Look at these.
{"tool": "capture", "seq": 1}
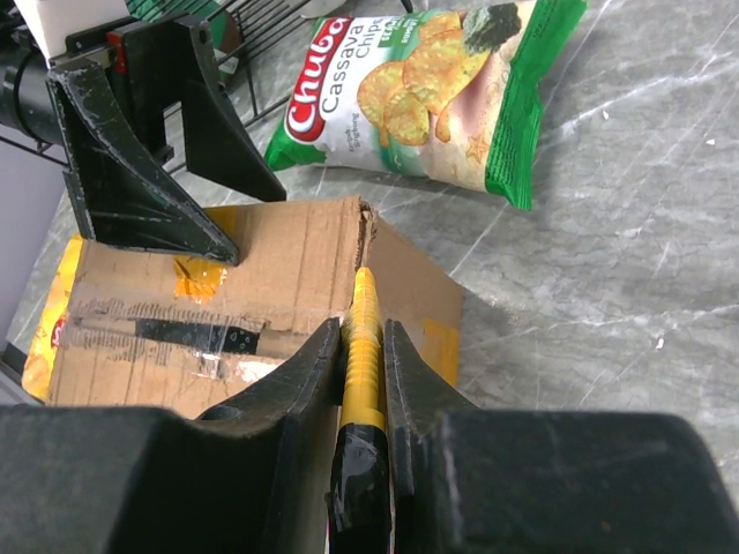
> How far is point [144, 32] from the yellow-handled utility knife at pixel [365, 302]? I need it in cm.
20.9 centimeters
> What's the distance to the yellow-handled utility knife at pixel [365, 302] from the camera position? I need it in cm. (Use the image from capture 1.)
15.1 centimeters
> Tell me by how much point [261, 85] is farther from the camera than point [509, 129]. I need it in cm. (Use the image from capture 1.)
22.5 centimeters
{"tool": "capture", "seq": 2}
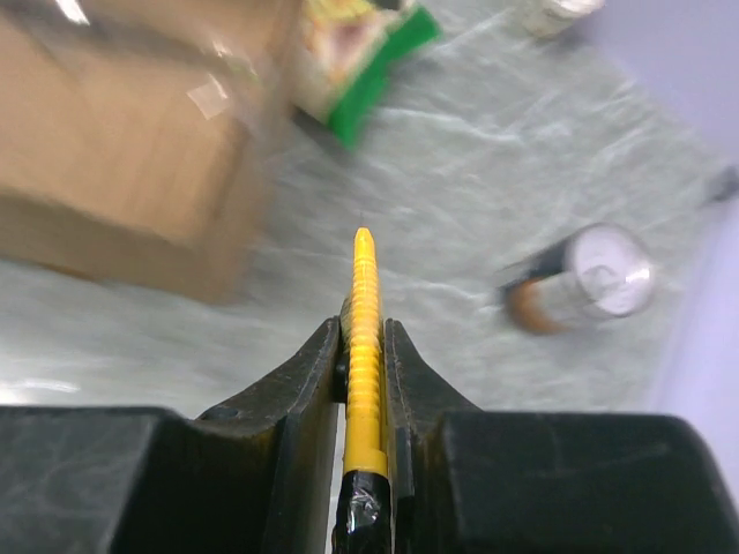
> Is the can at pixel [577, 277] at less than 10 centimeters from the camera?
no
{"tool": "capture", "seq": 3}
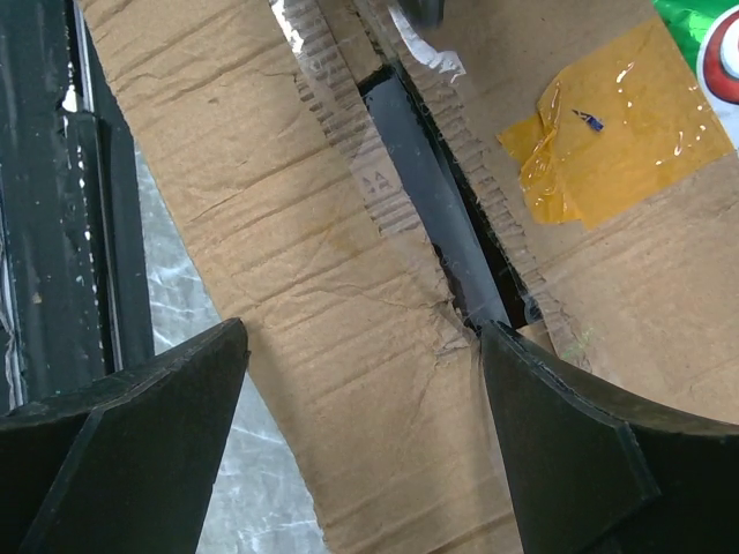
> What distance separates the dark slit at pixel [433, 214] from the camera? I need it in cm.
14.2 centimeters
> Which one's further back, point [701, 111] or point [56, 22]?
point [56, 22]
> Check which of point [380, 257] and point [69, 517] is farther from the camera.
point [380, 257]
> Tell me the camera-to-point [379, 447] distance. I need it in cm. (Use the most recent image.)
14.1 centimeters
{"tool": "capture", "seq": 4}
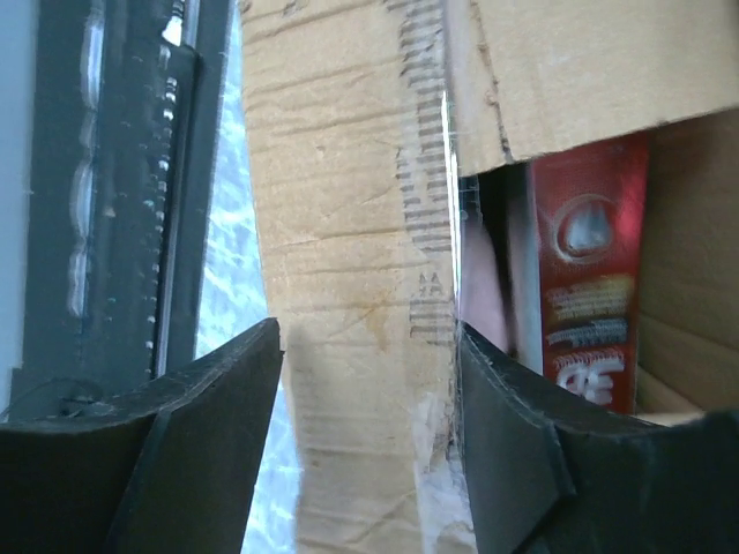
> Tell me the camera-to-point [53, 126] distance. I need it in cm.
35.4 centimeters
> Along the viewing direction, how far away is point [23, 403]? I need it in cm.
37.9 centimeters
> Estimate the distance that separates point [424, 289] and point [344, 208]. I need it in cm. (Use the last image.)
3.6 centimeters
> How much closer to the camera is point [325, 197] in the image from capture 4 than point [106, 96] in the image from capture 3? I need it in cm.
18.6 centimeters
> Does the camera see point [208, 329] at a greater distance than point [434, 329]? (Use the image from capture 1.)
no
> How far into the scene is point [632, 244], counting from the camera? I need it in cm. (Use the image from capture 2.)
35.0 centimeters
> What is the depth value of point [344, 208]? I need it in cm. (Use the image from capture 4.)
14.4 centimeters
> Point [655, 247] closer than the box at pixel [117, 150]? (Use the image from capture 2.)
no
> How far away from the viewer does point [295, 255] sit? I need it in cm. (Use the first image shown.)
25.0 centimeters
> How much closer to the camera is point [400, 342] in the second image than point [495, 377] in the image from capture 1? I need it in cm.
23.9 centimeters
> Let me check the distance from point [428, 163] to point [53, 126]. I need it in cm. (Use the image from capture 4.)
35.9 centimeters
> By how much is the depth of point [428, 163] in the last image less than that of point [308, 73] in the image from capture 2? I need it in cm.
22.3 centimeters
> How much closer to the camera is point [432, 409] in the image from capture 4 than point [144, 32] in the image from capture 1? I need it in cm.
10.5 centimeters
